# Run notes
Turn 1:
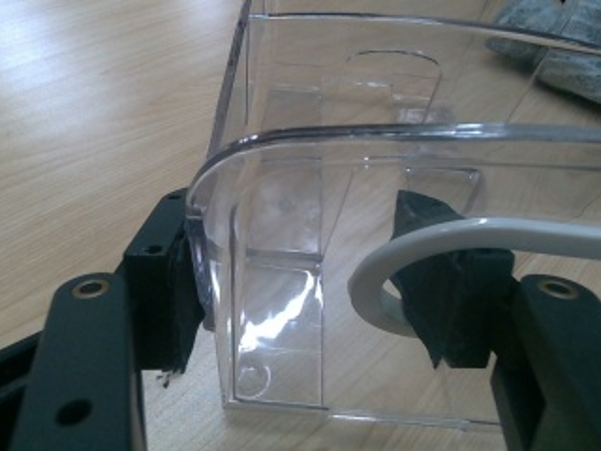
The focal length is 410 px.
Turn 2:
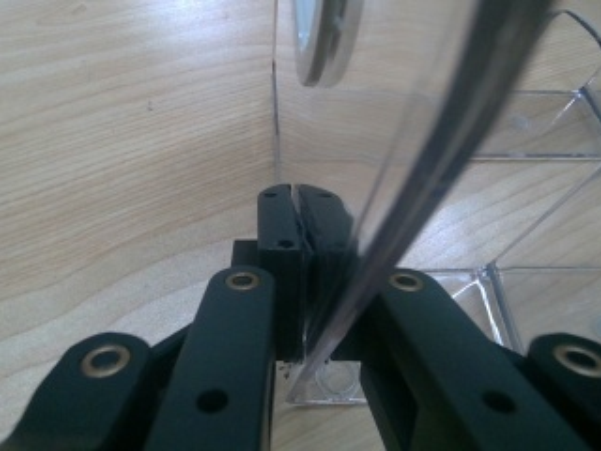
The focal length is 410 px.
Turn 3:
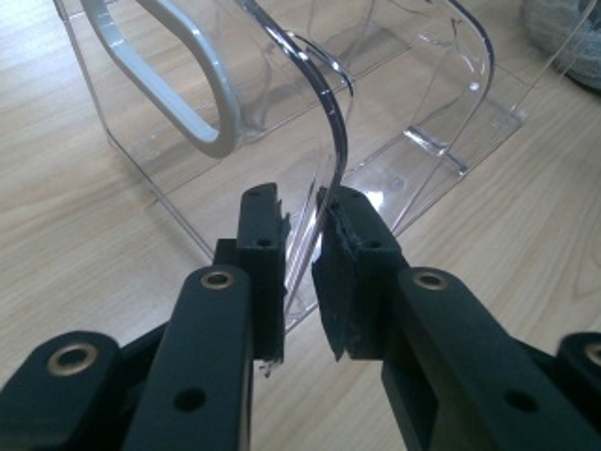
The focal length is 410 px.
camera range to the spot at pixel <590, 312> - 8.9 inches
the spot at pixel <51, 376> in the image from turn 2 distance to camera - 2.1 inches
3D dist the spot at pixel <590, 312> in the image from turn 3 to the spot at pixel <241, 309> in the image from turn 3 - 9.0 inches
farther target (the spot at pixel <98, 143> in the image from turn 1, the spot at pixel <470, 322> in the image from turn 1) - the spot at pixel <98, 143> in the image from turn 1
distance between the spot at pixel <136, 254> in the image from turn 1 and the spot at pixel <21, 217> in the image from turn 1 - 7.2 inches
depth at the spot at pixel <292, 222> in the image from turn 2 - 3.8 inches
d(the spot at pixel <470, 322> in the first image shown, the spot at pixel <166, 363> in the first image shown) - 2.4 inches
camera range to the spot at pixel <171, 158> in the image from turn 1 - 10.0 inches
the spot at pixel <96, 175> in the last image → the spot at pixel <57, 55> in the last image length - 4.3 inches
